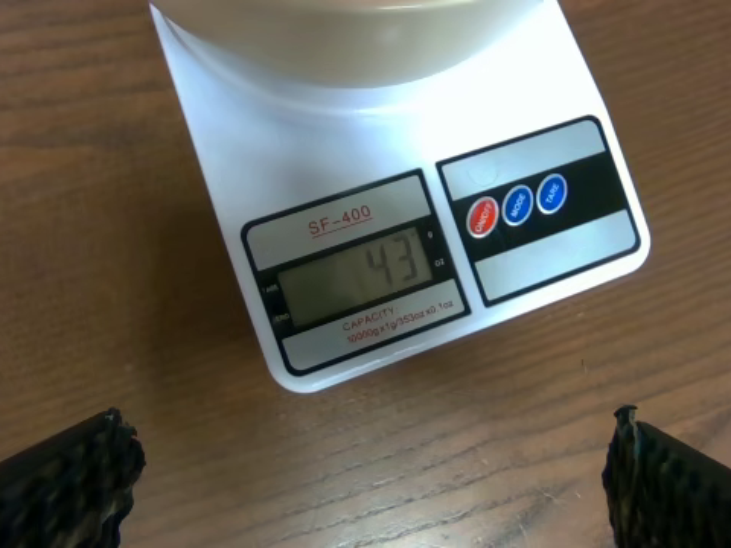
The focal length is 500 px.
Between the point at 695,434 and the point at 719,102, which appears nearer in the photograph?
the point at 695,434

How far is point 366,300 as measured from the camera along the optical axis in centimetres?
17.1

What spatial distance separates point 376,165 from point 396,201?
0.01 metres

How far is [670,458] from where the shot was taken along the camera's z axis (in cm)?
7.8

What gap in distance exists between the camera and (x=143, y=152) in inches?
7.57

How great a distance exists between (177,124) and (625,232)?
0.18 meters

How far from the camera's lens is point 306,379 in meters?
0.17

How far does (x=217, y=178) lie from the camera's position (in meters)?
0.17

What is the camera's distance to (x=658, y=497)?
81mm

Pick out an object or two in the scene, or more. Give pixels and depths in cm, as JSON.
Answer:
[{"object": "scale", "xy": [343, 152], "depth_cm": 17.2}]

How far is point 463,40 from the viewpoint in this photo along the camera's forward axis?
0.535 ft

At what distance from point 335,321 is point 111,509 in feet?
0.30

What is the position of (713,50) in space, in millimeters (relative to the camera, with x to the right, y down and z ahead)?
(158, -102, 219)

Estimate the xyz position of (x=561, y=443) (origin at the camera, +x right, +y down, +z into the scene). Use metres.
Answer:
(0.074, 0.064, 0.184)

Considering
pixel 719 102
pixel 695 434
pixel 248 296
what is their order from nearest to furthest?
pixel 248 296 < pixel 695 434 < pixel 719 102

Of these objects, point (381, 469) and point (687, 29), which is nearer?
point (381, 469)

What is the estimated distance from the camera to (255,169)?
16.9cm

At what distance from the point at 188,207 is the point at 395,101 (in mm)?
87
